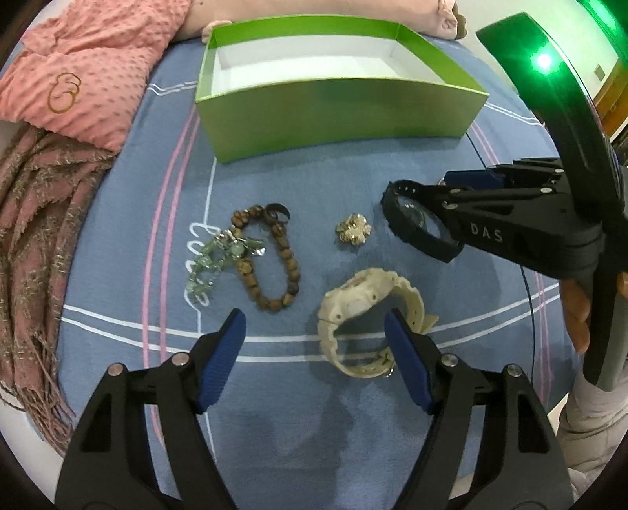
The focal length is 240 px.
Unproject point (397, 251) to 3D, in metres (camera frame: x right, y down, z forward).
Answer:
(0.062, 0.001, 0.172)

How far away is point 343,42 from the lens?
25.5cm

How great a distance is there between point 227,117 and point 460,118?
0.755 feet

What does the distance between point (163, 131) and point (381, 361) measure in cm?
30.1

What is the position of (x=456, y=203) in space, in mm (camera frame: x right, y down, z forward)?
(74, -24, 109)

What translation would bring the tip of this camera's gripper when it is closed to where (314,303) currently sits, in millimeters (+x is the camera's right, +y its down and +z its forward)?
(1, 0, 26)

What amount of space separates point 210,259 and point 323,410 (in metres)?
0.13

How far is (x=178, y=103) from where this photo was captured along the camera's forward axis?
227 mm

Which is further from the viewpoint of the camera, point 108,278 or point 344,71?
point 344,71

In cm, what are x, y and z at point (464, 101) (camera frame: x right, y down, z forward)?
(14.9, -14.7, 17.0)

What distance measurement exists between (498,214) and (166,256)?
0.21 metres

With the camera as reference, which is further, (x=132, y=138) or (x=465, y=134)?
(x=465, y=134)

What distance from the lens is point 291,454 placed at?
4.60 inches

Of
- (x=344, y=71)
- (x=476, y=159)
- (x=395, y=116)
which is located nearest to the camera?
(x=395, y=116)

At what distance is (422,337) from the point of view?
8.3cm

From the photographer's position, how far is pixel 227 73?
0.25 meters

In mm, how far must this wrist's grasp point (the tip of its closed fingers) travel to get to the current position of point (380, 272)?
44

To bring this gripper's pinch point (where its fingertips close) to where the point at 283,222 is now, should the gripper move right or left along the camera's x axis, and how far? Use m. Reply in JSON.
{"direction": "left", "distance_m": 0.021}

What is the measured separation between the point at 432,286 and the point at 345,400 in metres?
0.10

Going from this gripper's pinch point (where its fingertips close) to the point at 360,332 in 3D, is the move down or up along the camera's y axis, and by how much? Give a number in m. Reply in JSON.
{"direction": "down", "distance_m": 0.020}

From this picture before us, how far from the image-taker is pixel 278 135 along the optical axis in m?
0.18

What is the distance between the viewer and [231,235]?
15.5 centimetres

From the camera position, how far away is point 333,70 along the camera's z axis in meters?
0.26

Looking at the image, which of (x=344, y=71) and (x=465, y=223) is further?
(x=344, y=71)

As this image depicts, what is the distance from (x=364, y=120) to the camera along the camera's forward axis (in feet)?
0.60

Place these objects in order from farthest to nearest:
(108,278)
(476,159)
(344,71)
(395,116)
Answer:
1. (344,71)
2. (476,159)
3. (395,116)
4. (108,278)

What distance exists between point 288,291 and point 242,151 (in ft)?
0.40
